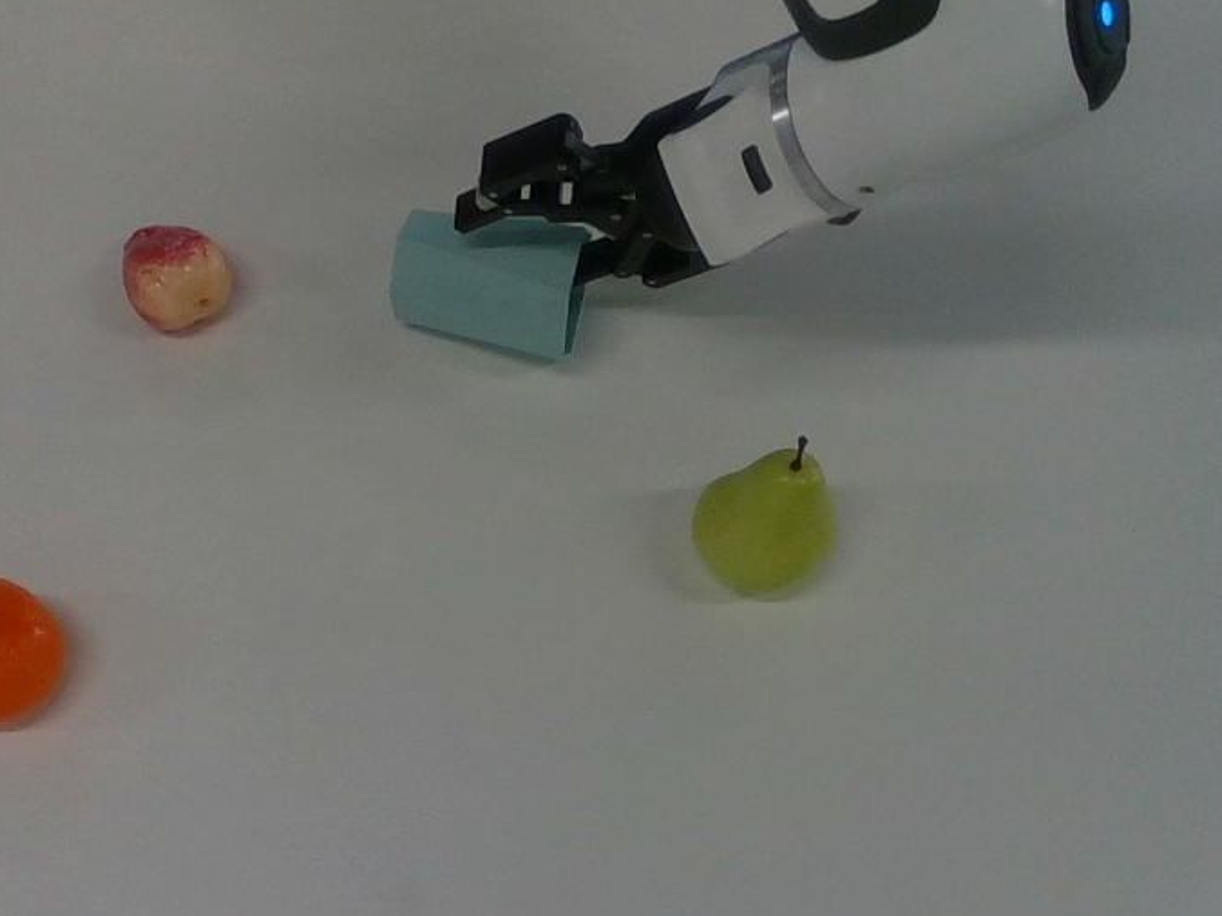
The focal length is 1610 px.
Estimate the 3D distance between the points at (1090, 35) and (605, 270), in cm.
32.2
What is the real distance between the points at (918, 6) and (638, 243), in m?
0.229
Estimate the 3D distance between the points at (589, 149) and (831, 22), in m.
0.160
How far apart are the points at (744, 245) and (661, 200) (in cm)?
8.2
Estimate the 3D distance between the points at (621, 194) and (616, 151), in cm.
2.5
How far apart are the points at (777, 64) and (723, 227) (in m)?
0.082
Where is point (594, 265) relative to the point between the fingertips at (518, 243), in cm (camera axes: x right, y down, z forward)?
4.4, 1.1, 1.0
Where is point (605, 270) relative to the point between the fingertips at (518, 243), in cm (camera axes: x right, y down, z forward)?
5.0, 1.5, 0.2
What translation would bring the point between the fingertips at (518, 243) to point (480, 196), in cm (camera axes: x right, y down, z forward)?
-2.2, -1.6, -5.4
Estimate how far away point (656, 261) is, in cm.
91.7
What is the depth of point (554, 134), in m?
0.808
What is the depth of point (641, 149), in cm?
80.4
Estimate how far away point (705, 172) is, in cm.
72.2
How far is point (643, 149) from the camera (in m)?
0.804
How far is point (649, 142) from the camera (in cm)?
80.2
